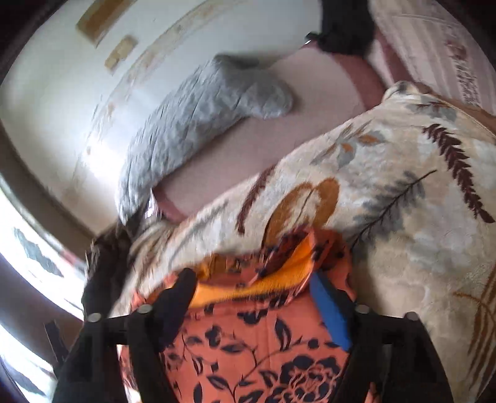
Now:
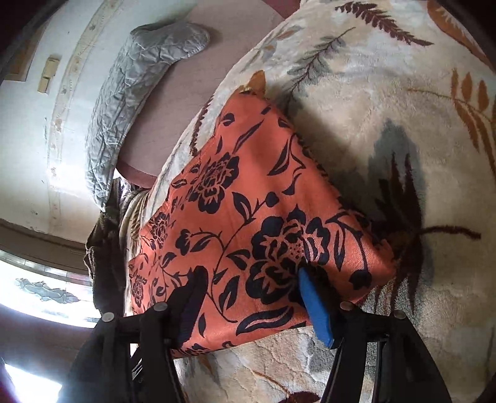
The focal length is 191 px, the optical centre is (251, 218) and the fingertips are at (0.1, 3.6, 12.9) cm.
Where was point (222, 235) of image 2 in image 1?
[257, 351]
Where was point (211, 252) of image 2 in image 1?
[243, 362]
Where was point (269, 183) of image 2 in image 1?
[316, 330]
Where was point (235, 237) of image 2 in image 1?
[268, 358]
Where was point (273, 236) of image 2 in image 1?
[300, 370]
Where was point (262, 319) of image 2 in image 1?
out of view
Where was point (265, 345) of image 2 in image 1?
out of view
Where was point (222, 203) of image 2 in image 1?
[262, 321]
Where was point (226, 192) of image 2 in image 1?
[269, 313]
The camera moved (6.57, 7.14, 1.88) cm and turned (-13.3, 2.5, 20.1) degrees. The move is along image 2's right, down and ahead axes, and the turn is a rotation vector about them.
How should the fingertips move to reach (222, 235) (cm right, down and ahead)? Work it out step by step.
Same point in image 1: (257, 351)
Lens distortion: too large to triangulate
Depth by eye: about 16.1 cm
Right of the camera = (x - centre x) * depth / focal length = (222 - 251) * 16.1 / 191 = -2.4 cm
Down from the camera = (y - centre y) * depth / focal length = (235 - 218) * 16.1 / 191 = 1.4 cm
From the fingertips = (right, down, depth) - fingertips = (-2.4, 1.4, 16.1) - (0.1, 3.6, 12.9) = (-2.5, -2.2, 3.2) cm
Between the fingers? no
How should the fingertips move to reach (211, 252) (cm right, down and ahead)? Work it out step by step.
Same point in image 1: (243, 362)
Lens distortion: too large to triangulate
Depth by eye: about 16.2 cm
Right of the camera: about -3.5 cm
Down from the camera: about 3.0 cm
From the fingertips = (right, down, depth) - fingertips = (-3.5, 3.0, 16.2) - (0.1, 3.6, 12.9) = (-3.6, -0.6, 3.3) cm
Between the fingers? no
